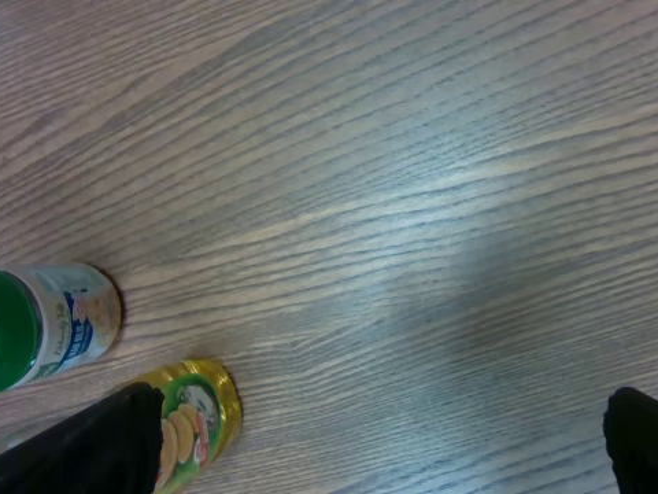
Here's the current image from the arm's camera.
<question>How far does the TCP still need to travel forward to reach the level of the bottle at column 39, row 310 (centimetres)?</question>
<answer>12.1</answer>
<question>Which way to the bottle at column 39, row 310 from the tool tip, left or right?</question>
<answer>left</answer>
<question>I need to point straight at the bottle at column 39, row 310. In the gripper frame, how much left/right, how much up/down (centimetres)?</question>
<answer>18.5 left, 5.5 down</answer>
